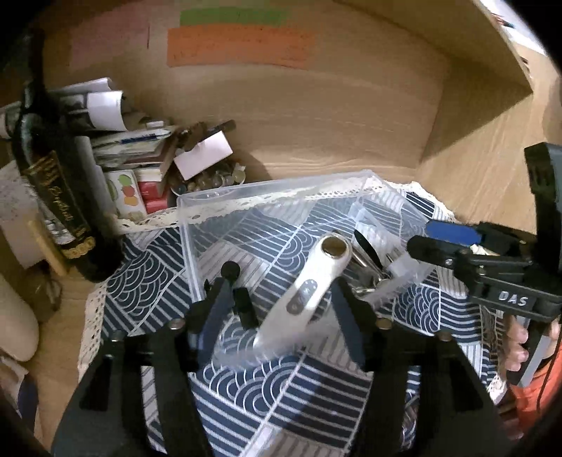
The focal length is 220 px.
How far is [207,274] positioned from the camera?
0.706 ft

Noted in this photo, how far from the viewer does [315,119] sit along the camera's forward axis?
0.32 m

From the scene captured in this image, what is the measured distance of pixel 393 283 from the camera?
0.15 meters

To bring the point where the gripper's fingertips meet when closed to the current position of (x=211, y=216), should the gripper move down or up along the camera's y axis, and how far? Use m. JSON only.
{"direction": "up", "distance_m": 0.049}

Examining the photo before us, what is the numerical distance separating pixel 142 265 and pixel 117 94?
18.3cm

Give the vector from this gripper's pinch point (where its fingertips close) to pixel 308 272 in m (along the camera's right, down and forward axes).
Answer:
(0.028, 0.008, 0.074)

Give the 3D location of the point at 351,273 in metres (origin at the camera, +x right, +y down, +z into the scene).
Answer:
(0.083, 0.054, 0.238)

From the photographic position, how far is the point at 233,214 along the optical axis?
0.27 meters

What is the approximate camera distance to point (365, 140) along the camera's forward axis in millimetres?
364

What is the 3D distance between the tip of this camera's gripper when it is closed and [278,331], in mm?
61

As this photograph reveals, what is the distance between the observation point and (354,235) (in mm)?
285

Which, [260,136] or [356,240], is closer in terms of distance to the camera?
[356,240]

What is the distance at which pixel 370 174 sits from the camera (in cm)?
27.9

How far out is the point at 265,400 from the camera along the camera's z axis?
13.2 cm

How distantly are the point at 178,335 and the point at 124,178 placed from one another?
0.20m

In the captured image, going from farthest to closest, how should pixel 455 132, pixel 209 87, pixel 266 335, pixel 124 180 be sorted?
1. pixel 455 132
2. pixel 209 87
3. pixel 124 180
4. pixel 266 335

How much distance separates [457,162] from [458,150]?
24 mm

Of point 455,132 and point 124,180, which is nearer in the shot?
point 124,180

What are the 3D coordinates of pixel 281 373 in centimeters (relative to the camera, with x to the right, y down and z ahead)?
(0.1, 12.1, 15.1)

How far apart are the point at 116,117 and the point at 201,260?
0.18 m

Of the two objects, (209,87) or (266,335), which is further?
(209,87)

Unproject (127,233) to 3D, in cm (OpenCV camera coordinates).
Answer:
(-19.5, 0.7, 22.5)

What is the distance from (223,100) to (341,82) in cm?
18.8

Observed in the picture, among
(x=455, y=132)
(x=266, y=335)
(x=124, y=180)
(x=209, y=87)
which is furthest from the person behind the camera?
(x=455, y=132)

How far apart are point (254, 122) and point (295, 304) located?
26.4cm

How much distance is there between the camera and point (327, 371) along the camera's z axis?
0.15 meters

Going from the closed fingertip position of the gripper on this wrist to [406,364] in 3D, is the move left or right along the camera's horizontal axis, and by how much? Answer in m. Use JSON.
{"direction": "right", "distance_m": 0.042}
